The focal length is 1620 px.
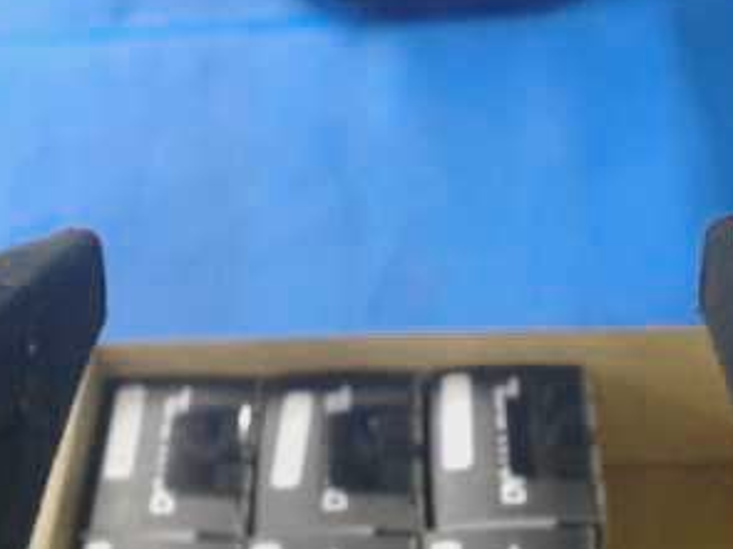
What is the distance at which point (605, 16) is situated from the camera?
689 millimetres

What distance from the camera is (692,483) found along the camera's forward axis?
52.2 centimetres

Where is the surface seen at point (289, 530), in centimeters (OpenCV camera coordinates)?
(-2.2, 7.2, 45.8)

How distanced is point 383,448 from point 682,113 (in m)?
0.237

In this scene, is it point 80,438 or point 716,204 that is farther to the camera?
point 716,204

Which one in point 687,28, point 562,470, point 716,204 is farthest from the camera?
point 687,28

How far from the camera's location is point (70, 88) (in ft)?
2.234

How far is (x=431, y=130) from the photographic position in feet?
2.121

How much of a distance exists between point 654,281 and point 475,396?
4.85 inches

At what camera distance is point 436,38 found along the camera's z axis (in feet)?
2.252

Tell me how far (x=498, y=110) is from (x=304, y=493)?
0.237 metres

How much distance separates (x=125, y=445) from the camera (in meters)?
0.484

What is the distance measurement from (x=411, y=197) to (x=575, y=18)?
128mm

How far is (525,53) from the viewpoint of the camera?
0.676 m

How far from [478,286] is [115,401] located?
151mm

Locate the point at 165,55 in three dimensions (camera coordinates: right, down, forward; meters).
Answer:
(-0.087, -0.094, 0.693)

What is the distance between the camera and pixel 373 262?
0.598 meters

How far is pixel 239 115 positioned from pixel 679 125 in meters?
0.177

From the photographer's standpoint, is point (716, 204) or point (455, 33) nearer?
point (716, 204)

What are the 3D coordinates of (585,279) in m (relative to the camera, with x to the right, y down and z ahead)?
(0.079, 0.002, 0.584)

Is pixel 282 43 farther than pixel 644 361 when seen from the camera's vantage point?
Yes

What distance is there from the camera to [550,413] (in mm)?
481

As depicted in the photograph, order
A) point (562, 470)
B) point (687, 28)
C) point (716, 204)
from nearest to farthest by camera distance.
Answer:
1. point (562, 470)
2. point (716, 204)
3. point (687, 28)
